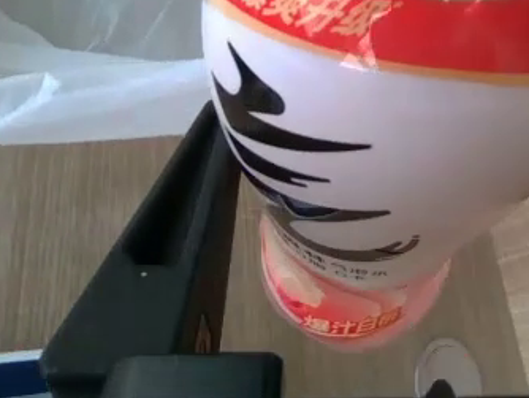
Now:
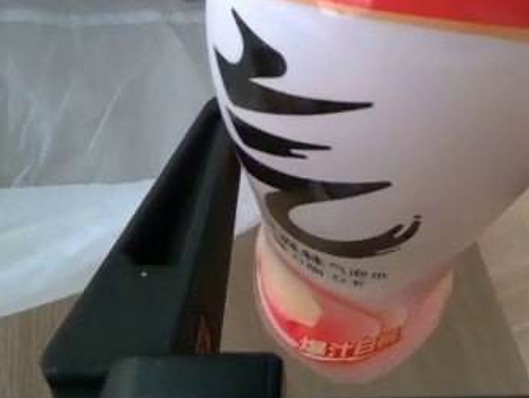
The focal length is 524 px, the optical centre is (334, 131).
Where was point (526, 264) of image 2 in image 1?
[520, 203]
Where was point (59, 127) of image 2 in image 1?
[124, 13]
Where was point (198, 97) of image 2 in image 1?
hidden
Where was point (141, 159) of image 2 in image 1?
[190, 52]
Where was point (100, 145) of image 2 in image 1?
[157, 34]
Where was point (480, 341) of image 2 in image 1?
[469, 270]
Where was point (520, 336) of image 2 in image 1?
[505, 268]
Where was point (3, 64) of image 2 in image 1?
out of view
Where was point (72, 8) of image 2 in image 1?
out of view
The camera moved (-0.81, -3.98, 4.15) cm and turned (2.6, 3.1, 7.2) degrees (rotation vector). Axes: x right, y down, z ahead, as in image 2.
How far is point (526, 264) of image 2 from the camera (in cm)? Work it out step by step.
In image 1: (520, 203)
Lens distortion: small
Corrected for the turn = (520, 203) rotated by (-2.6, -3.1, -7.2) degrees = (499, 204)
Shift in y = 204 − 264 = -60 px
Pixels from centre = 204 − 131 = 73 px
Depth = (focal length × move down − pixels from centre × move ahead) ÷ shift = (524 × (-3.98) − 73 × 4.15) ÷ (-60) = (-2085.52 − 302.95) ÷ (-60) = -2388.47 ÷ (-60) = 39.8 cm
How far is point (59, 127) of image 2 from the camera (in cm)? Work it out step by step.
In image 1: (124, 13)
Lens distortion: small
Corrected for the turn = (124, 13) rotated by (-2.6, -3.1, -7.2) degrees = (80, 65)
Shift in y = 65 − 127 = -62 px
Pixels from centre = 65 − 131 = -66 px
Depth = (focal length × move down − pixels from centre × move ahead) ÷ shift = (524 × (-3.98) − (-66) × 4.15) ÷ (-62) = (-2085.52 − (-273.9)) ÷ (-62) = -1811.62 ÷ (-62) = 29.2 cm
